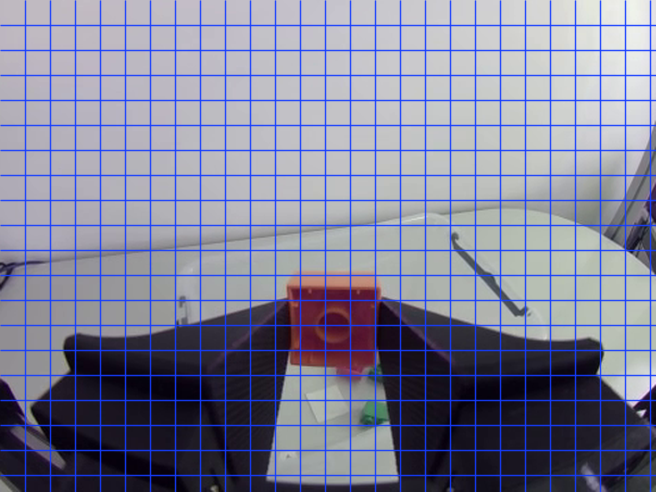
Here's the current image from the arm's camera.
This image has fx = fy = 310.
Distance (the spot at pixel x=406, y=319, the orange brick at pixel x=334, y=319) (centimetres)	3.3
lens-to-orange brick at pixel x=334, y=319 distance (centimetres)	10.3
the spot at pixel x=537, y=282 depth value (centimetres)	50.1
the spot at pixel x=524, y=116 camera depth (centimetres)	55.1
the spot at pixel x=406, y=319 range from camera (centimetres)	7.6
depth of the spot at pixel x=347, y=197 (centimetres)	57.1
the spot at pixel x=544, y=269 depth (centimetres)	52.8
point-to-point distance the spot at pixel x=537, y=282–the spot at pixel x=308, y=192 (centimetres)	47.6
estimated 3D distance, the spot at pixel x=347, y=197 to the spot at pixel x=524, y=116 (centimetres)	44.9
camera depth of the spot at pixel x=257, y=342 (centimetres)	6.9
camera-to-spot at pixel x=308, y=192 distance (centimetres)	54.0
